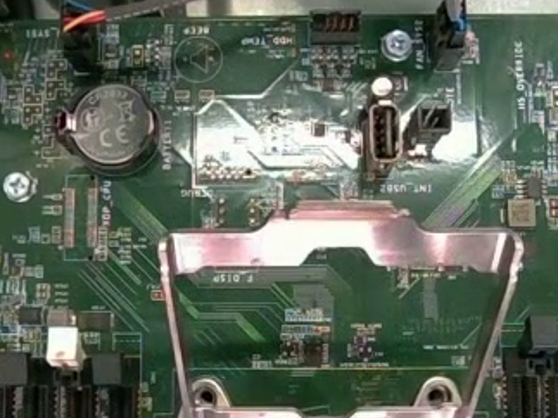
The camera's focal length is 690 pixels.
Q: Depth of the surface at (147, 315) from the viewer? Report lengths in cm. Reply in plain English.
A: The z-distance from the camera to the surface at (147, 315) is 16 cm.
Q: What is the distance between the cpu cover at (341, 234) and the surface at (173, 180), measured point to point? Report lengths in cm. Reply in plain English.
A: As the crow flies, the cpu cover at (341, 234) to the surface at (173, 180) is 7 cm.
Q: depth from camera for the surface at (92, 261)
Report lengths in cm. Reply in plain English.
A: The surface at (92, 261) is at a depth of 17 cm.
